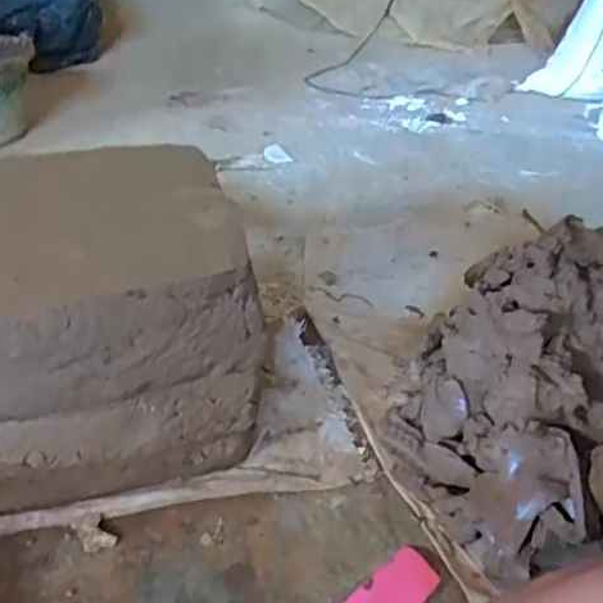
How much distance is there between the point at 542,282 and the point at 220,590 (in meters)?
0.38

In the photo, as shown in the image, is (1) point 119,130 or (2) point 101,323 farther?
(1) point 119,130

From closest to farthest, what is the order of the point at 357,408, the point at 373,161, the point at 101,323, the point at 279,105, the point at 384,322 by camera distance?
1. the point at 101,323
2. the point at 357,408
3. the point at 384,322
4. the point at 373,161
5. the point at 279,105

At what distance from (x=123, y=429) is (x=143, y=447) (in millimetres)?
36

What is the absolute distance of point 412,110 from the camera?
153.3cm

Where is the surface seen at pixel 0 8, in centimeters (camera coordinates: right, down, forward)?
(-67.4, -65.6, 160.0)

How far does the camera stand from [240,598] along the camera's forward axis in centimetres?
57.2

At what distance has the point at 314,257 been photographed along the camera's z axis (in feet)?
3.30

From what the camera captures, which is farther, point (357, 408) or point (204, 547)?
point (357, 408)

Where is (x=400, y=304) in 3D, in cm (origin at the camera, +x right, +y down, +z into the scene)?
(12.8, 0.5, 92.5)

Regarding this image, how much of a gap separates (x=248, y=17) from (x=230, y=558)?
2.08 meters

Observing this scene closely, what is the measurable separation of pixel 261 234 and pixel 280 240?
3.1 cm

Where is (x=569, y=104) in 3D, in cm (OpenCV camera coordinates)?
(57.3, -42.1, 155.2)

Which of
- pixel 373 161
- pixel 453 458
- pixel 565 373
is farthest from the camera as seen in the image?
pixel 373 161

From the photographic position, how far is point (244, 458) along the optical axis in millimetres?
682

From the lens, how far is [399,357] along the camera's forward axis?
805 mm

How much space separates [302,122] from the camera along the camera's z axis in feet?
4.80

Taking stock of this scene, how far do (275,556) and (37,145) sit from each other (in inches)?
40.55

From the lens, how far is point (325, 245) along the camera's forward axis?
3.348ft

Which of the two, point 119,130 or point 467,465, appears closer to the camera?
point 467,465

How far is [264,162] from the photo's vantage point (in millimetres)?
1281

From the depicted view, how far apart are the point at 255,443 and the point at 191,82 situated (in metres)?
1.18

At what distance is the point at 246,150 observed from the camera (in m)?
1.31
